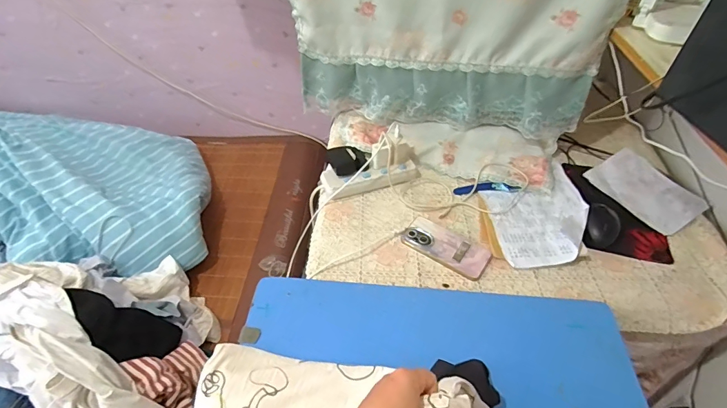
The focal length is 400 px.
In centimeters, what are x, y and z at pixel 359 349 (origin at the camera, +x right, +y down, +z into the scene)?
(-0.7, 23.6, 64.6)

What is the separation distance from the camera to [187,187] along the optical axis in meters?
1.146

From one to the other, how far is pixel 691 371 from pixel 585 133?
601 mm

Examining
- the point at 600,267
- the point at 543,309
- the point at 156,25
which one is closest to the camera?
the point at 543,309

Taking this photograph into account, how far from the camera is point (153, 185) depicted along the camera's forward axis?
44.55 inches

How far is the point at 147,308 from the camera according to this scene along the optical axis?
0.923 m

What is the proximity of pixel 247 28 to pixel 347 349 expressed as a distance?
1057 millimetres

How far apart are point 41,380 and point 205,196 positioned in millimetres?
606

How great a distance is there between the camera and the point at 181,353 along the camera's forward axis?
89.3 centimetres

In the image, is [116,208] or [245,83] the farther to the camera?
[245,83]

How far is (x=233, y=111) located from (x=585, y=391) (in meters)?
1.333

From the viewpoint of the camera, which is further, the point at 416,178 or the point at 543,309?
the point at 416,178

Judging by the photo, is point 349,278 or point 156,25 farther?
point 156,25

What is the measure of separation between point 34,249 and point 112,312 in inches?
15.21

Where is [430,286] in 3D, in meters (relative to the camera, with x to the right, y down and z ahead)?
(0.121, 0.150, 0.726)

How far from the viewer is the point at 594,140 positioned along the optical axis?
1.035m

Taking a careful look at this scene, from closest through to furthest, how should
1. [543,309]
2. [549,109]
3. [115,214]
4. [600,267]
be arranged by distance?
1. [543,309]
2. [600,267]
3. [549,109]
4. [115,214]

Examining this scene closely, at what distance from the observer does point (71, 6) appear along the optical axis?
48.95 inches

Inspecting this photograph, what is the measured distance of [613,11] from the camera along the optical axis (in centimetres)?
73.7

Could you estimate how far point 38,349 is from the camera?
733 millimetres

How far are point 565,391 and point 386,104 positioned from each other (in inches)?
26.37

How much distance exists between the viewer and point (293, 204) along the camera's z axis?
4.195 feet

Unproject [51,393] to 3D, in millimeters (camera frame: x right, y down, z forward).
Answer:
(-542, 330, 694)
